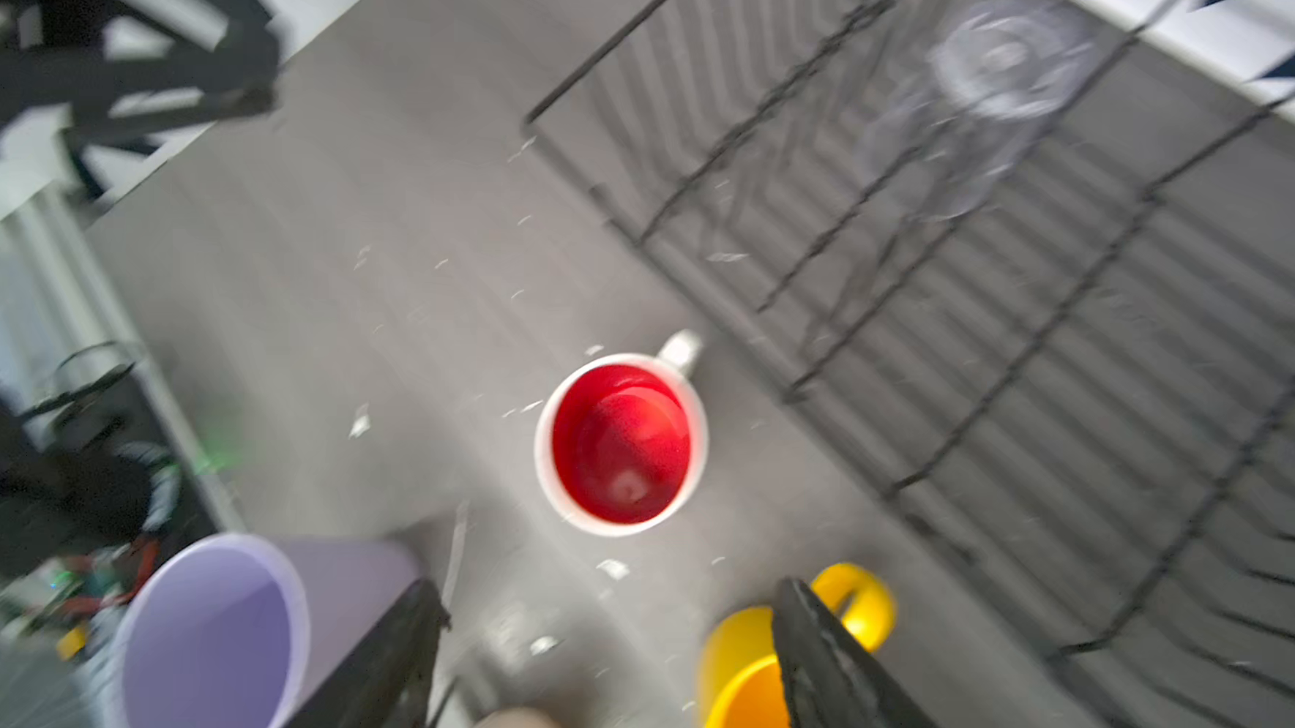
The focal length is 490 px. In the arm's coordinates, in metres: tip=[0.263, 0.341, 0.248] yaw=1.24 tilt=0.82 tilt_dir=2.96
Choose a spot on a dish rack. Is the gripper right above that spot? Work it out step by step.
Dish rack: at (1058, 364)
Going straight down, the gripper lands at: (660, 535)
Offset right in the picture ≈ 0.254 m
Offset up in the picture ≈ 0.094 m
Picture right, in the arm's axes = (cos(yaw), sin(yaw)) = (cos(1.24), sin(1.24)) = (0.325, 0.946)
Picture up, in the arm's axes = (-sin(yaw), cos(yaw)) = (-0.946, 0.325)
Move = offset right × picture right + offset up × picture up = 0.254 × (0.325, 0.946) + 0.094 × (-0.946, 0.325) = (-0.006, 0.271) m
New position = tip + move = (0.263, 0.341) + (-0.006, 0.271) = (0.257, 0.612) m
Distance to move = √((-0.006)² + 0.271²) = 0.271 m
Lined up (within 0.02 m)? 0.271 ≥ 0.02, so no
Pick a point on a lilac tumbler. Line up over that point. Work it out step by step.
Lilac tumbler: at (253, 614)
Going straight down, the gripper lands at: (660, 535)
Offset right in the picture ≈ -0.214 m
Offset up in the picture ≈ -0.033 m
Picture right, in the arm's axes = (cos(yaw), sin(yaw)) = (cos(1.24), sin(1.24)) = (0.325, 0.946)
Picture up, in the arm's axes = (-sin(yaw), cos(yaw)) = (-0.946, 0.325)
Move = offset right × picture right + offset up × picture up = -0.214 × (0.325, 0.946) + (-0.033) × (-0.946, 0.325) = (-0.038, -0.213) m
New position = tip + move = (0.263, 0.341) + (-0.038, -0.213) = (0.225, 0.128) m
Distance to move = √((-0.038)² + (-0.213)²) = 0.216 m
Lined up already (within 0.02 m)? 0.216 ≥ 0.02, so no
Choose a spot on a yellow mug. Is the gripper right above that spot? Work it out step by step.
Yellow mug: at (741, 680)
Going straight down, the gripper lands at: (660, 535)
Offset right in the picture ≈ 0.037 m
Offset up in the picture ≈ -0.049 m
Picture right, in the arm's axes = (cos(yaw), sin(yaw)) = (cos(1.24), sin(1.24)) = (0.325, 0.946)
Picture up, in the arm's axes = (-sin(yaw), cos(yaw)) = (-0.946, 0.325)
Move = offset right × picture right + offset up × picture up = 0.037 × (0.325, 0.946) + (-0.049) × (-0.946, 0.325) = (0.058, 0.019) m
New position = tip + move = (0.263, 0.341) + (0.058, 0.019) = (0.321, 0.360) m
Distance to move = √(0.058² + 0.019²) = 0.061 m
Lined up (within 0.02 m)? 0.061 ≥ 0.02, so no
